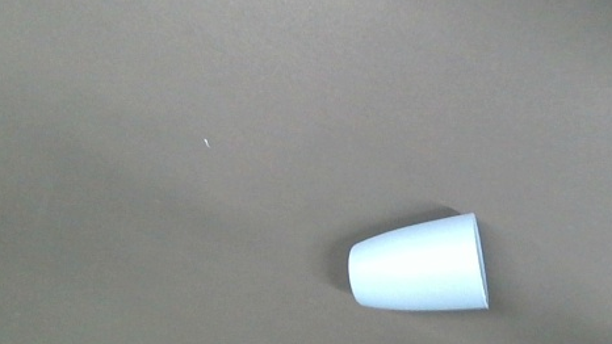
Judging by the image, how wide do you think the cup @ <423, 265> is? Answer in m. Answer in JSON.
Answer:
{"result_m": 0.069}
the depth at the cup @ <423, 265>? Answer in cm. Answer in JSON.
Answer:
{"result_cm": 39.3}
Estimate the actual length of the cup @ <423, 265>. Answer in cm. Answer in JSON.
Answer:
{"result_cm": 10.7}
